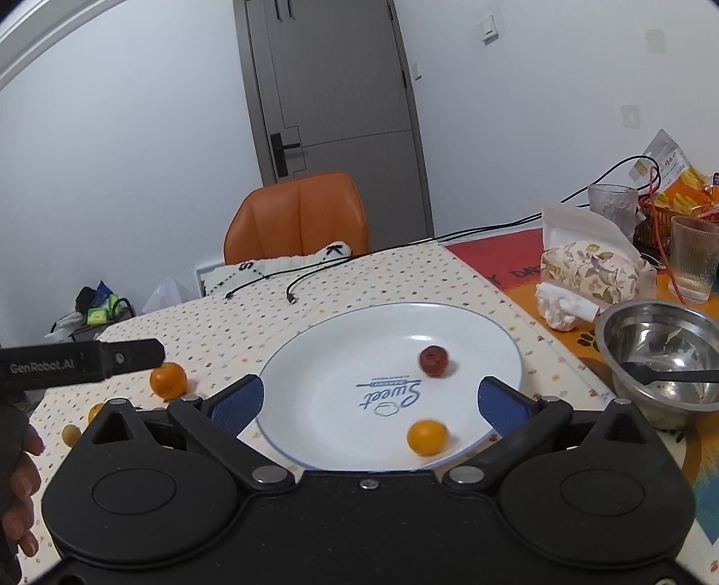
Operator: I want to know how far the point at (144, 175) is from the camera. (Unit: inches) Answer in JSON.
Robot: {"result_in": 57.6}
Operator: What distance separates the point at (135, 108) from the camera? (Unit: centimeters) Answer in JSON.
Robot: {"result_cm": 130.3}
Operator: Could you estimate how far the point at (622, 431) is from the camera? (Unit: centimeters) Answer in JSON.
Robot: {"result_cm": 6.7}
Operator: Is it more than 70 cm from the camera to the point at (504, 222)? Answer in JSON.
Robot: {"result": true}
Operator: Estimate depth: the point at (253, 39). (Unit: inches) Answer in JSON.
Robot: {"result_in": 51.8}
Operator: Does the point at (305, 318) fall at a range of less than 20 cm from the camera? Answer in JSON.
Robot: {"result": false}
